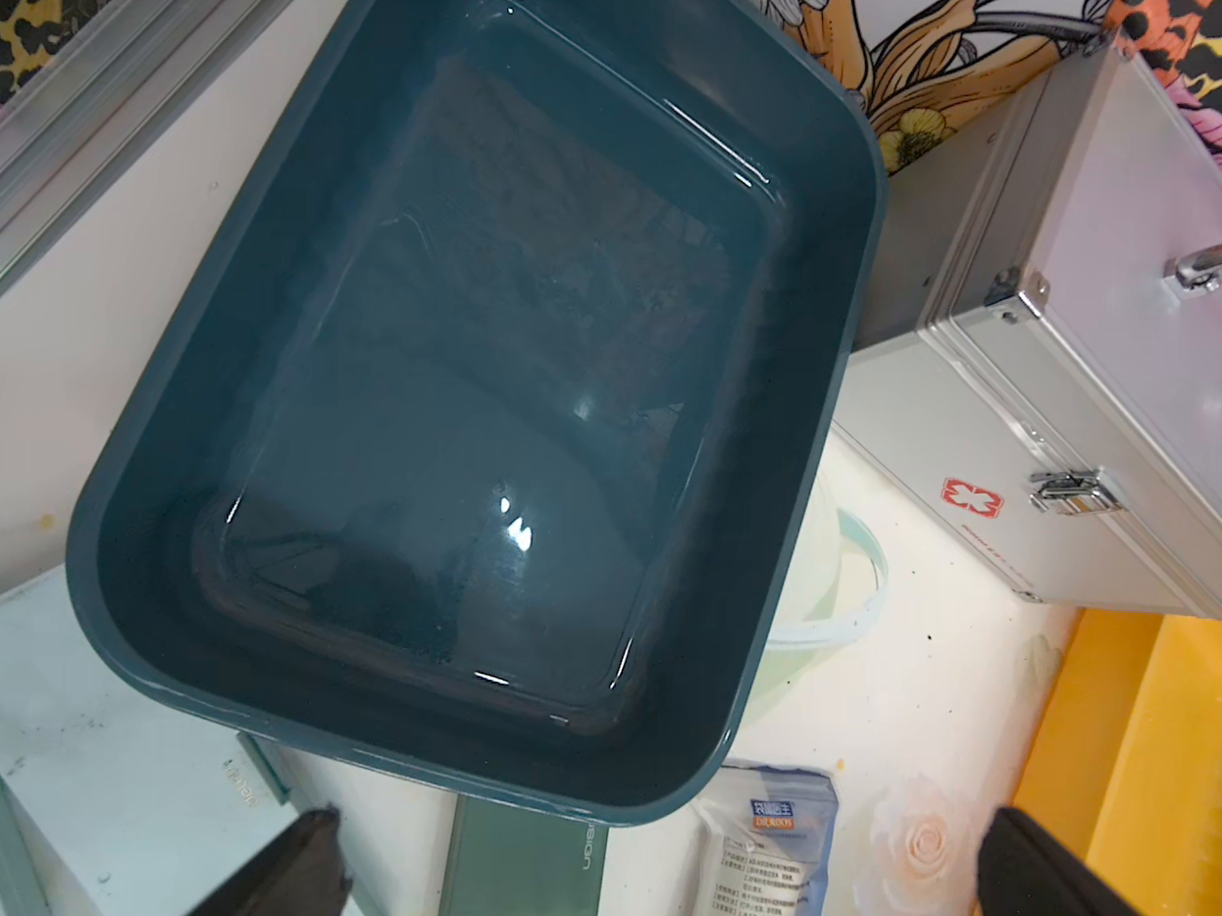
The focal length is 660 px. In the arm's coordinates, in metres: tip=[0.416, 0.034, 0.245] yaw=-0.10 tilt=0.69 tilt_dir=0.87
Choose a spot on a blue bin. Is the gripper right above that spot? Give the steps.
Blue bin: pixel (437, 513)
Spot straight below the gripper: (459, 633)
Offset right in the image ~ -0.011 m
Offset up in the image ~ 0.052 m
Image right, in the arm's axes = (cos(yaw), sin(yaw)) = (cos(-0.10), sin(-0.10)) = (0.995, -0.100)
Image up, in the arm's axes = (-sin(yaw), cos(yaw)) = (0.100, 0.995)
Move = offset right * image right + offset up * image up = -0.011 * (0.995, -0.100) + 0.052 * (0.100, 0.995) = (-0.006, 0.053) m
Target = tip + move = (0.416, 0.034) + (-0.006, 0.053) = (0.410, 0.087) m
Distance to move = sqrt((-0.006)**2 + 0.053**2) = 0.053 m
Lined up (within 0.02 m)? 0.053 >= 0.02, so no
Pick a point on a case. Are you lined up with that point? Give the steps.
Case: pixel (1097, 390)
Spot straight below the gripper: (459, 633)
Offset right in the image ~ 0.236 m
Offset up in the image ~ 0.098 m
Image right, in the arm's axes = (cos(yaw), sin(yaw)) = (cos(-0.10), sin(-0.10)) = (0.995, -0.100)
Image up, in the arm's axes = (-sin(yaw), cos(yaw)) = (0.100, 0.995)
Move = offset right * image right + offset up * image up = 0.236 * (0.995, -0.100) + 0.098 * (0.100, 0.995) = (0.245, 0.074) m
Target = tip + move = (0.416, 0.034) + (0.245, 0.074) = (0.661, 0.108) m
Distance to move = sqrt(0.245**2 + 0.074**2) = 0.256 m
Lined up (within 0.02 m)? 0.256 >= 0.02, so no
